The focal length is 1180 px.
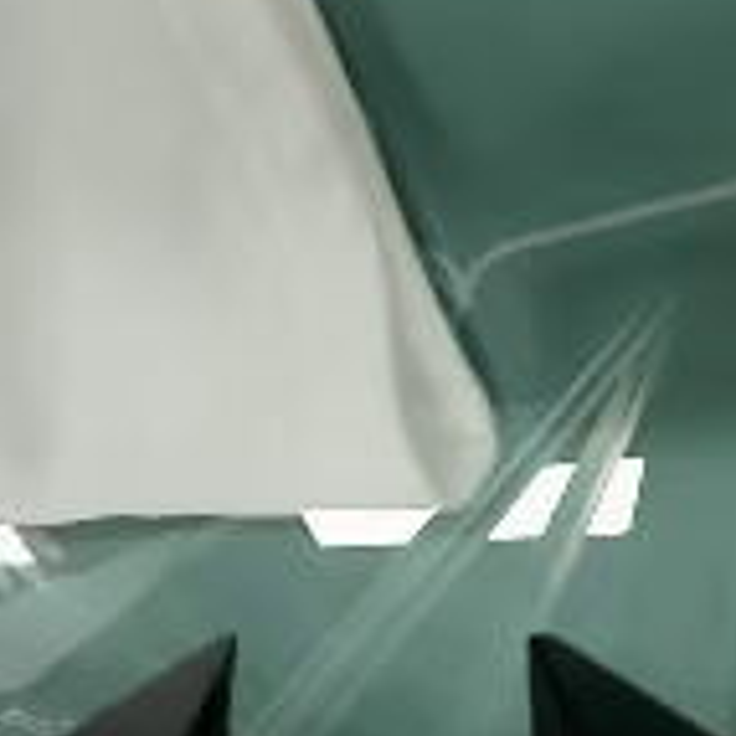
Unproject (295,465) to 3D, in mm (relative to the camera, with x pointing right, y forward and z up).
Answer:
(-14, 236, -20)

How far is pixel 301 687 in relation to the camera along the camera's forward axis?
0.951 ft

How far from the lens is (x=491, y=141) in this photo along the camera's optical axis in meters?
0.168

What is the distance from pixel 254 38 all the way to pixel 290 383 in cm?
6.7

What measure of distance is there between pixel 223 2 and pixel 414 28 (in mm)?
33

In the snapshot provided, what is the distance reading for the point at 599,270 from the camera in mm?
170

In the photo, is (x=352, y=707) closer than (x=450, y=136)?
No

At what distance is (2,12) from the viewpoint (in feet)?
0.684

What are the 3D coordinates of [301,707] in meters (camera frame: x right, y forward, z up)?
(-0.017, 0.296, -0.087)

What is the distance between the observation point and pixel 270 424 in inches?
9.19

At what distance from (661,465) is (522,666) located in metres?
0.069

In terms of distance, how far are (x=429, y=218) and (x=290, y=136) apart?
26 millimetres

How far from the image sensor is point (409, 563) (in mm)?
235

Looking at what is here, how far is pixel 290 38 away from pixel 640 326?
0.066 m

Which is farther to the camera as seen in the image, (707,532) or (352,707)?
(352,707)

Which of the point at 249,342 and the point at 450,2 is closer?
the point at 450,2

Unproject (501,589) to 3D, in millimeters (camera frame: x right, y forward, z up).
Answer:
(26, 224, -42)

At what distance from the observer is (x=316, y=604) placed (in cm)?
26.3

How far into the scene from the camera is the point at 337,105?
0.588 ft

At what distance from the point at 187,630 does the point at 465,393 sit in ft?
0.456

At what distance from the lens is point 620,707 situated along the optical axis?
0.521ft
